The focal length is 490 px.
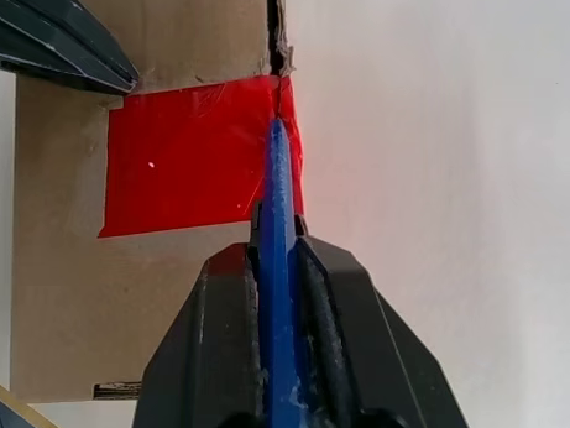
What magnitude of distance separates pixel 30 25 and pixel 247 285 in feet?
0.343

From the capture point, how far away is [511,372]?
19.4 centimetres

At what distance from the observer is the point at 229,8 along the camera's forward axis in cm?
15.1

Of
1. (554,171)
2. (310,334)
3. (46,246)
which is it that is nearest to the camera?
(310,334)

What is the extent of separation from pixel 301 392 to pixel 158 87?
11.5 cm

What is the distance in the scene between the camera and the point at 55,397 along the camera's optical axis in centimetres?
13.0

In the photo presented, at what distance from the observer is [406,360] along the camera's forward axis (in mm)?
64

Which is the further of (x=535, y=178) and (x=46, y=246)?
(x=535, y=178)

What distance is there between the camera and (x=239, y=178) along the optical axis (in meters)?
0.140

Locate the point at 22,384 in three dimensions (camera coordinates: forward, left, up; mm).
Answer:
(132, 74, -48)

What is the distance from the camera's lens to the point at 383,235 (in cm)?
20.6

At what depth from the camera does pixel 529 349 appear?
0.194m

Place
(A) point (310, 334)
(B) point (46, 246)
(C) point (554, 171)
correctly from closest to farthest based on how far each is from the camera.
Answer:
(A) point (310, 334) < (B) point (46, 246) < (C) point (554, 171)

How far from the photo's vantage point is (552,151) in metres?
0.202

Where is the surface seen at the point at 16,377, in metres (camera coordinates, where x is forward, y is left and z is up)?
(0.132, 0.076, -0.047)

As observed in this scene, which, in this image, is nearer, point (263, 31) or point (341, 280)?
point (341, 280)

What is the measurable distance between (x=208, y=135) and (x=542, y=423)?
16.4 cm

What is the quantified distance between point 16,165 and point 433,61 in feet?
0.553

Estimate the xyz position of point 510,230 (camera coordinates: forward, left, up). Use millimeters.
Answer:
(201, -89, -7)

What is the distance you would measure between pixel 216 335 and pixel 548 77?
0.649 feet

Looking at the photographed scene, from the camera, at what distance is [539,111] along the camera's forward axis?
20.5cm

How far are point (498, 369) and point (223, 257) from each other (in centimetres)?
15.3

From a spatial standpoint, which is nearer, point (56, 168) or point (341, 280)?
point (341, 280)
